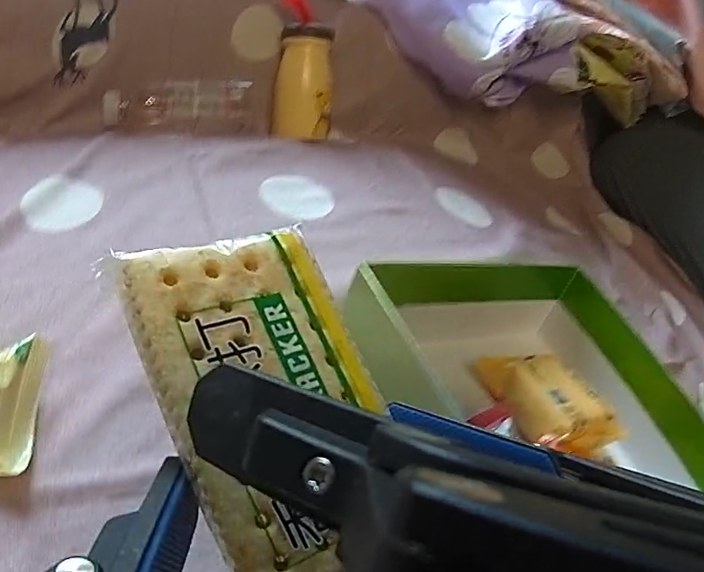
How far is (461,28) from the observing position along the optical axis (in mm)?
599

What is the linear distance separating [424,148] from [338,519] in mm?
664

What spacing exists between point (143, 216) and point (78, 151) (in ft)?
0.411

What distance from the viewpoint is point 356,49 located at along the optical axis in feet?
1.993

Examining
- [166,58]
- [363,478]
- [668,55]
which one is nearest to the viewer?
[363,478]

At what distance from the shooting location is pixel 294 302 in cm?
13.6

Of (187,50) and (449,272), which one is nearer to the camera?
(449,272)

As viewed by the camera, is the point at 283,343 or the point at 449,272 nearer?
the point at 283,343

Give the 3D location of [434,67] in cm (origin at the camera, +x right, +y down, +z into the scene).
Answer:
(10.7, -27.6, 62.0)

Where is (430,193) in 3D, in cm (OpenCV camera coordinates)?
(8.6, -10.1, 56.3)

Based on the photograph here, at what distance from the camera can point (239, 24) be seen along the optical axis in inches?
21.61

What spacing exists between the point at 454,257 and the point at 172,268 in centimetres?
37.7

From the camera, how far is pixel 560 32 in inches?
24.45

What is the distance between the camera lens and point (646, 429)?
0.326m

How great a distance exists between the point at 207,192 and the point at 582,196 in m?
0.607

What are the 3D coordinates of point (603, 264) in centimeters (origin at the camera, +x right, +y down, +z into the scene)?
(32.0, -3.4, 61.6)

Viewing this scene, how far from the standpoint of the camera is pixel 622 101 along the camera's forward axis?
782 millimetres

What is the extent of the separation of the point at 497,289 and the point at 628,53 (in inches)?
22.04

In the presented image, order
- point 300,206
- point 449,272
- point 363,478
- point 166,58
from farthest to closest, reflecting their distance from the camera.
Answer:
point 166,58
point 300,206
point 449,272
point 363,478

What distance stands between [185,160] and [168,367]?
1.315 ft

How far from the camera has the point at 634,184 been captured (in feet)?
2.581

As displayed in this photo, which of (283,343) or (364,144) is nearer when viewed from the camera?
(283,343)

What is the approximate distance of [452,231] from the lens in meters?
0.512
